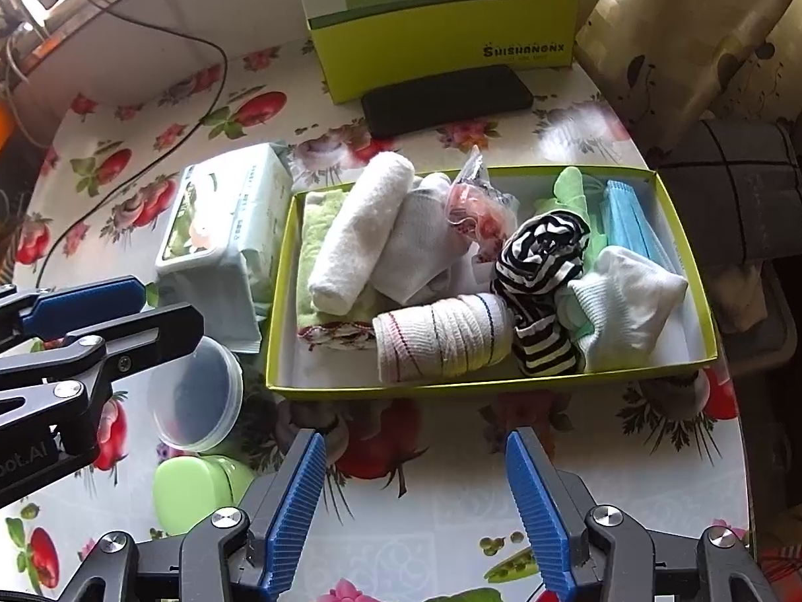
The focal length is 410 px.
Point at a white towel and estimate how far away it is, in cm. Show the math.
Pixel: (353, 245)
Edge pixels: (334, 220), (384, 244)
Apparent span = √((384 - 334)² + (244 - 220)²) = 55 px
Real span ≈ 3.2 cm
Depth = focal length · real span / apparent span = 410 · 3.2 / 55 = 23.9 cm
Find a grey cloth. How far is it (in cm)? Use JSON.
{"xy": [735, 176], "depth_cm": 44.1}
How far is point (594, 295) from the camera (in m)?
0.20
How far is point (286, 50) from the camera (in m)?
0.45
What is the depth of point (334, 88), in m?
0.36
